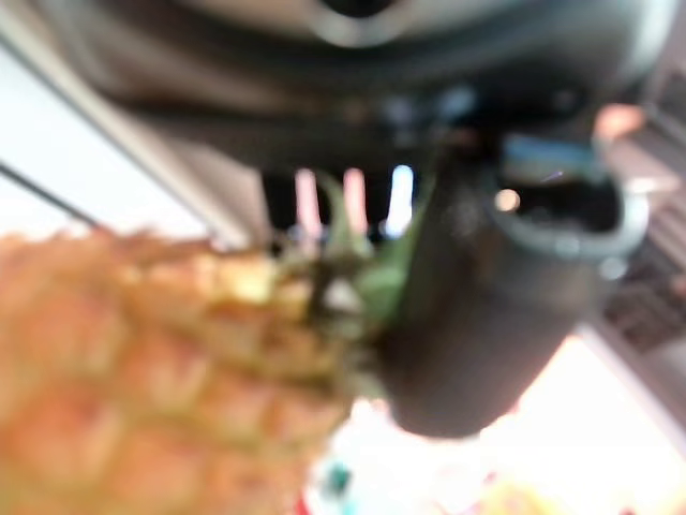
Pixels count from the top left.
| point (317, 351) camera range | 8.3 cm |
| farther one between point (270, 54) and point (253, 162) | Point (253, 162) |
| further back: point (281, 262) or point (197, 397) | Point (281, 262) |
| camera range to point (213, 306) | 7.6 cm |
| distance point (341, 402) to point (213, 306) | 3.9 cm |
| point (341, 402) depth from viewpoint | 8.1 cm |
